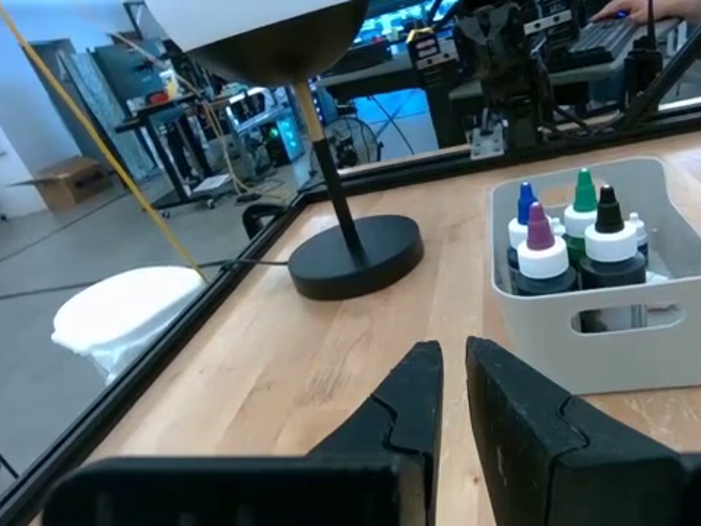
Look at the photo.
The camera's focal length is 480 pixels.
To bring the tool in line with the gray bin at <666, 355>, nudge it right.
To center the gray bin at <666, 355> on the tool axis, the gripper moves 14 cm to the right and 8 cm down.
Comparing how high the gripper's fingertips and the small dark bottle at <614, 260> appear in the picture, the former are lower.
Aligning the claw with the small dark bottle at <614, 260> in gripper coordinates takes 11 cm to the right and 3 cm down.
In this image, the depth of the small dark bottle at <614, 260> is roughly 27 cm.
